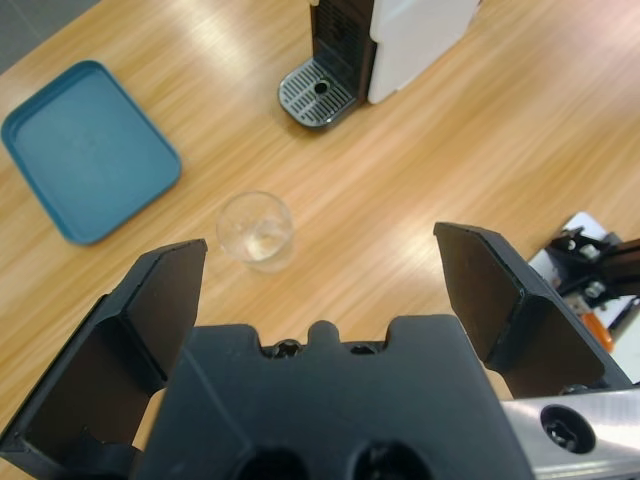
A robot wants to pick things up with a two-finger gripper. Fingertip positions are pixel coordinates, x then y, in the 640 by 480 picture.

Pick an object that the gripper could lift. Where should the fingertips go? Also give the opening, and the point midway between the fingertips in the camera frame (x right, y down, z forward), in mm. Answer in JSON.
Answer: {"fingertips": [[252, 276], [273, 246]], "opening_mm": 42, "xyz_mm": [-75, 2, 347]}

